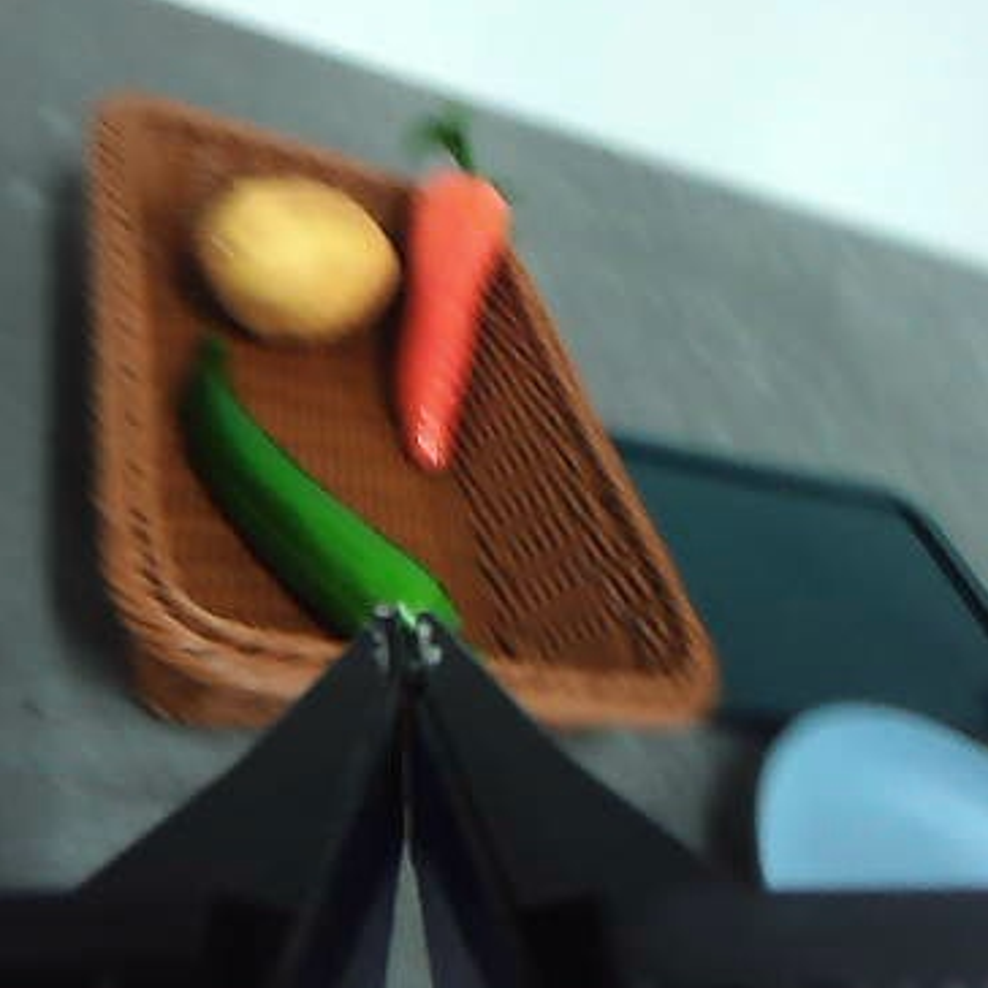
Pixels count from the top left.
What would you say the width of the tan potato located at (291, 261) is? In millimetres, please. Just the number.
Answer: 77
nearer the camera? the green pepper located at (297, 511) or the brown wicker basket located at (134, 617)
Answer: brown wicker basket
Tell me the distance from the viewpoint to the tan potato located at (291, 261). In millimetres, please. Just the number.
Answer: 461
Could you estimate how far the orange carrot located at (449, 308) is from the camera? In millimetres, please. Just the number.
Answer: 503
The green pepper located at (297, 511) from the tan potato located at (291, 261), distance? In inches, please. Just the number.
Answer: 4.4
